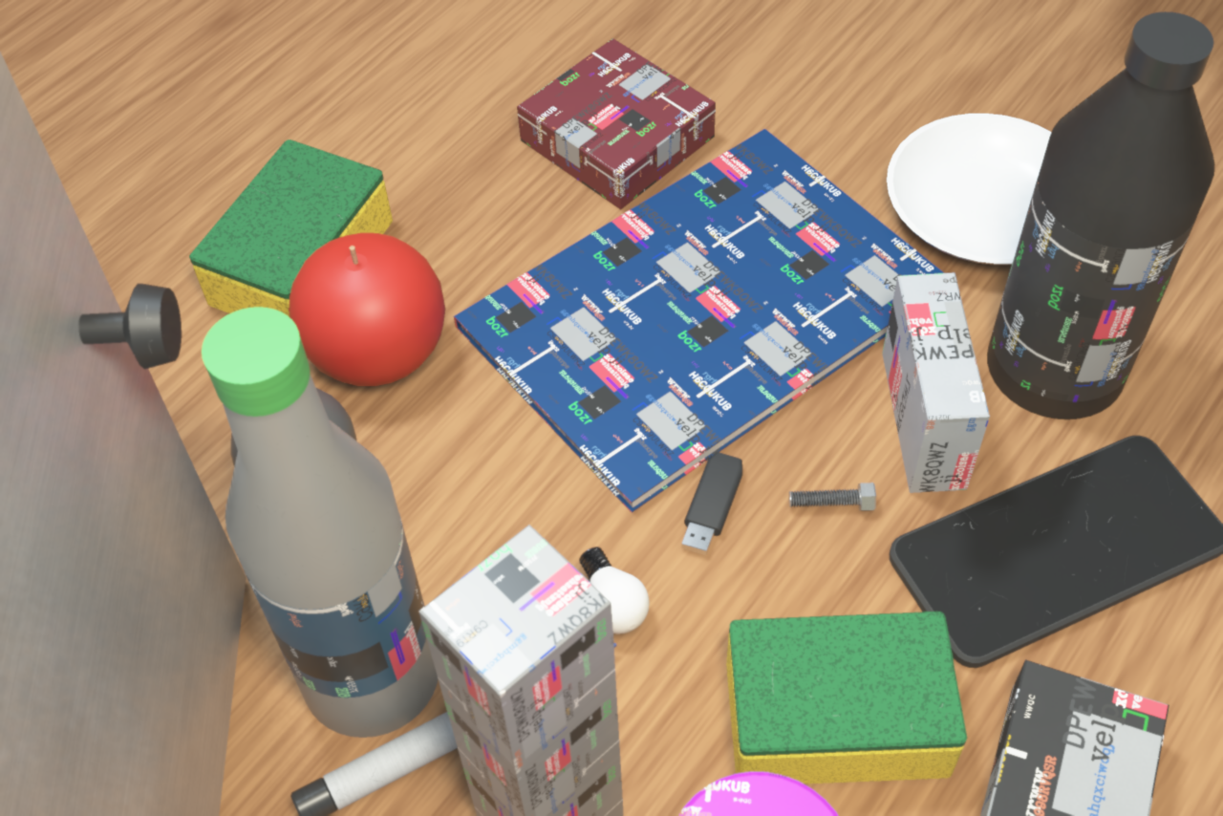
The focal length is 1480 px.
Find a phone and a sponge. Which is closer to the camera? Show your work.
Phone: at (1057, 548), depth ≈ 66.0 cm
Sponge: at (287, 225), depth ≈ 74.5 cm
Comparison: 66.0 < 74.5
Answer: phone
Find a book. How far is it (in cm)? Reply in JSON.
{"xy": [695, 314], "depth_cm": 74.2}
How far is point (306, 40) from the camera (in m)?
0.885
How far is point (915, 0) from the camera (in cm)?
89.1
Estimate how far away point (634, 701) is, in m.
0.632
